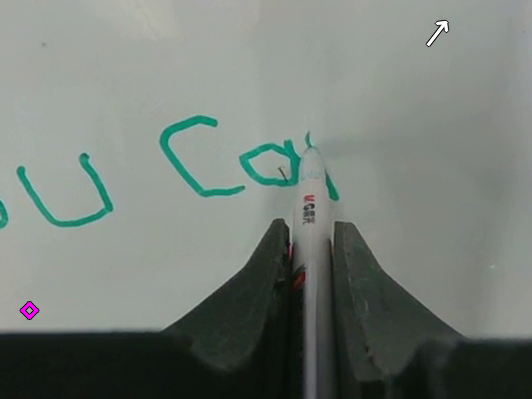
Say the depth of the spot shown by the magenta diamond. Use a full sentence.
From the viewpoint of this photo, the spot shown by the magenta diamond is 27.1 cm away.
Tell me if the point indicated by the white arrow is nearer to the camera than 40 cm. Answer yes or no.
yes
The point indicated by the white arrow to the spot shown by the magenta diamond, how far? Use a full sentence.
In the real scene, the point indicated by the white arrow and the spot shown by the magenta diamond are separated by 21.2 cm, point to point.
